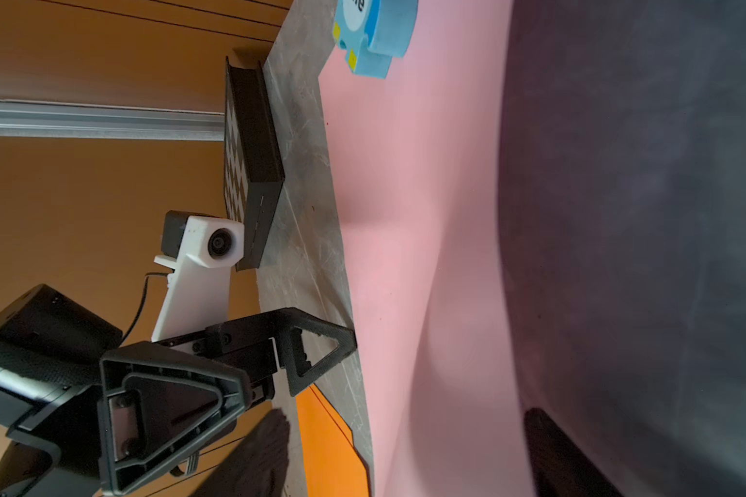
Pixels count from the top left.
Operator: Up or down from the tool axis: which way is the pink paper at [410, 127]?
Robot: Up.
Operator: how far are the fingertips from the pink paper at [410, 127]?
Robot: Roughly 12.1 centimetres.
